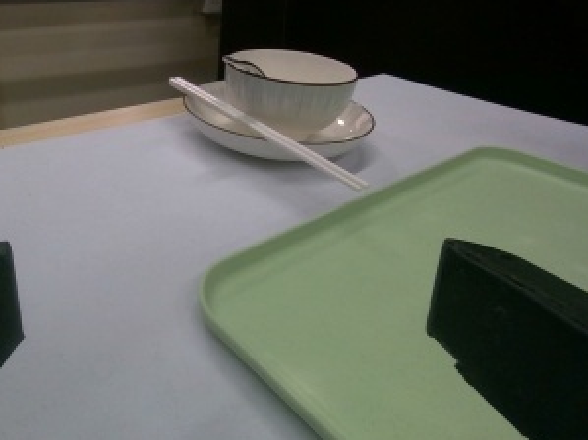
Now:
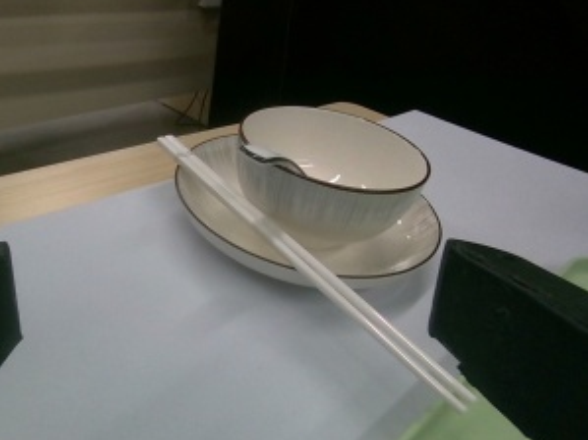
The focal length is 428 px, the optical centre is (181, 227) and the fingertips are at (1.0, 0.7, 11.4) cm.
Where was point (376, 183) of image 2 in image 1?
[316, 80]
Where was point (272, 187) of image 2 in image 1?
[248, 90]
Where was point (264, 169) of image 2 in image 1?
[242, 78]
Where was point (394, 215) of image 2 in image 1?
[332, 105]
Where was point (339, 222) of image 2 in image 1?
[293, 109]
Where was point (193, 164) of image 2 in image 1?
[195, 90]
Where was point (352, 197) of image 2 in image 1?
[300, 89]
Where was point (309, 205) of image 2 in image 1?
[272, 98]
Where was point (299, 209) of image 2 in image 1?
[266, 102]
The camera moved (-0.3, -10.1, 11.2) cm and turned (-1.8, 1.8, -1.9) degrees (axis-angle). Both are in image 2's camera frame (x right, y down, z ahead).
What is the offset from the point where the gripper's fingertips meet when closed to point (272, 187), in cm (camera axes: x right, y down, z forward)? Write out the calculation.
Match in image 1: (248, 90)
Lens distortion: small
Without the rotation = (248, 90) rotated by (1.8, -1.8, 1.9) degrees = (240, 78)
Disparity in y = 78 - 187 = -109 px
Pixels from centre = 78 - 227 = -149 px
Depth = (focal length · move down - pixels from centre · move ahead) / disparity = (428 · (-10.1) - (-149) · 11.2) / (-109) = (-4322.8 - (-1668.8)) / (-109) = -2654 / (-109) = 24.3 cm
Right of the camera = (x - centre x) · depth / focal length = (272 - 181) · 24.3 / 428 = 5.2 cm
Down from the camera = (y - centre y) · depth / focal length = (187 - 227) · 24.3 / 428 = -2.3 cm
Offset = (right, down, depth) - fingertips = (5.2, -2.3, 24.3) - (1.0, 0.7, 11.4) = (4.2, -3.0, 12.9) cm
If I closed now, would that point be between the fingertips? no
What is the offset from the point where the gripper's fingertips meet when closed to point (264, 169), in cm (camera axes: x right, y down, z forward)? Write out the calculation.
Match in image 1: (242, 78)
Lens distortion: small
Without the rotation = (242, 78) rotated by (1.8, -1.8, 1.9) degrees = (234, 65)
Disparity in y = 65 - 169 = -104 px
Pixels from centre = 65 - 227 = -162 px
Depth = (focal length · move down - pixels from centre · move ahead) / disparity = (428 · (-10.1) - (-162) · 11.2) / (-104) = (-4322.8 - (-1814.4)) / (-104) = -2508.4 / (-104) = 24.1 cm
Right of the camera = (x - centre x) · depth / focal length = (264 - 181) · 24.1 / 428 = 4.7 cm
Down from the camera = (y - centre y) · depth / focal length = (169 - 227) · 24.1 / 428 = -3.3 cm
Offset = (right, down, depth) - fingertips = (4.7, -3.3, 24.1) - (1.0, 0.7, 11.4) = (3.7, -4.0, 12.7) cm
If I closed now, would that point be between the fingertips? no
